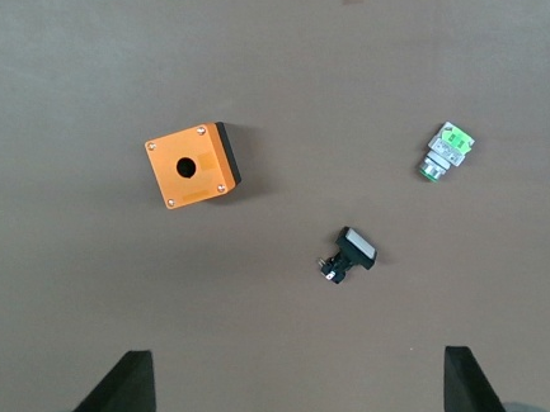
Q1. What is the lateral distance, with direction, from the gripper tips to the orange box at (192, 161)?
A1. left: 14.2 cm

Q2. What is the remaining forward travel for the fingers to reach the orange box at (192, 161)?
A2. 37.2 cm

